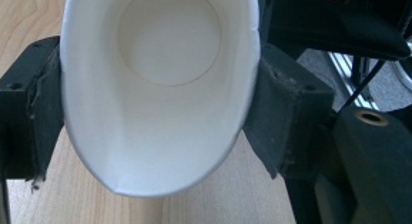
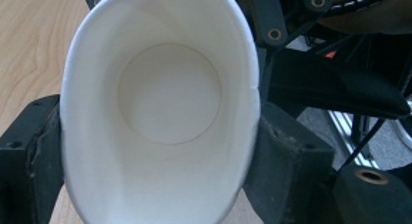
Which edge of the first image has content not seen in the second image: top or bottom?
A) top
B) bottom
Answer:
B) bottom
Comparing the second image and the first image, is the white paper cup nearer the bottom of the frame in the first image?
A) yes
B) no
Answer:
B) no
